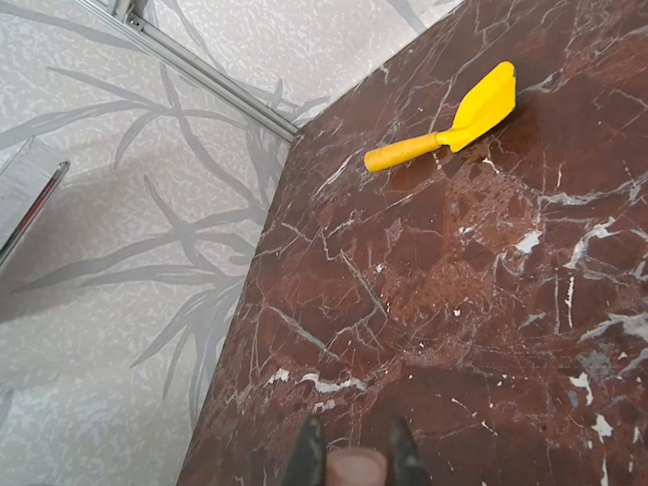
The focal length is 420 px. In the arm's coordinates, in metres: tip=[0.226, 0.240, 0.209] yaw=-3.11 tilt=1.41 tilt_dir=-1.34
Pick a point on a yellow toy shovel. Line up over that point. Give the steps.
Yellow toy shovel: at (489, 100)
Where the gripper would land: (358, 440)
Error right in the picture ≈ 0.010 m
Error up in the picture ≈ 0.324 m
Picture right, in the arm's axes = (cos(yaw), sin(yaw)) = (cos(-3.11), sin(-3.11)) = (-1.000, -0.032)
Picture up, in the arm's axes = (-sin(yaw), cos(yaw)) = (0.032, -1.000)
Move = error right × picture right + error up × picture up = 0.010 × (-1.000, -0.032) + 0.324 × (0.032, -1.000) = (0.000, -0.324) m
Target = tip + move = (0.226, 0.240) + (0.000, -0.324) = (0.226, -0.084) m
Length of the move = √(0.000² + (-0.324)²) = 0.324 m
Lined up to begin with (within 0.02 m)? 0.324 ≥ 0.02, so no
